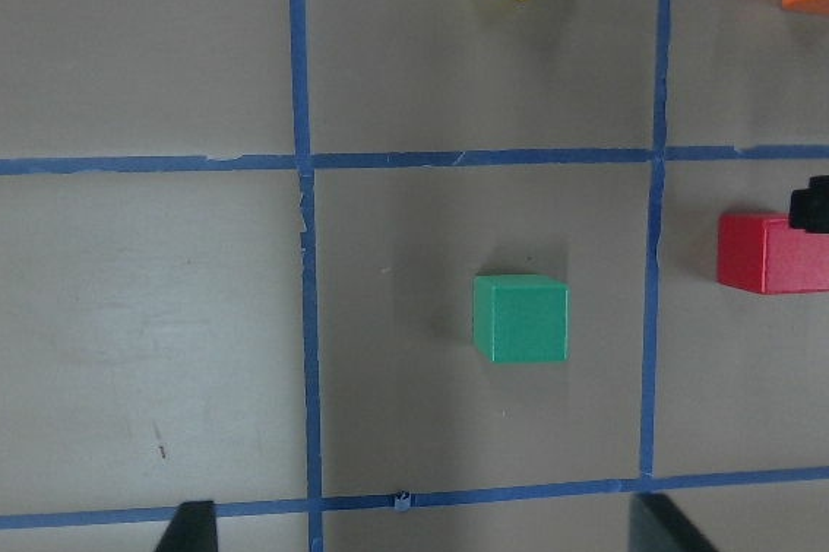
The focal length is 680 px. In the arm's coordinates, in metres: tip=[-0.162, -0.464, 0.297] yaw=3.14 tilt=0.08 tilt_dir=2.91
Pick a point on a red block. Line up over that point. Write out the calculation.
Red block: at (765, 256)
Where the gripper would land: (348, 299)
Gap right in the image: about 0.263 m
Gap up in the image: about 0.030 m
Image right, in the arm's axes = (cos(yaw), sin(yaw)) = (cos(3.14), sin(3.14)) = (-1.000, 0.002)
Image up, in the arm's axes = (-sin(yaw), cos(yaw)) = (-0.002, -1.000)
Move = gap right * image right + gap up * image up = 0.263 * (-1.000, 0.002) + 0.030 * (-0.002, -1.000) = (-0.263, -0.029) m
Goal = tip + move = (-0.162, -0.464) + (-0.263, -0.029) = (-0.425, -0.493) m
Distance to move = sqrt((-0.263)^2 + (-0.029)^2) = 0.265 m
Lined up before the move (within 0.02 m)? 0.265 >= 0.02, so no
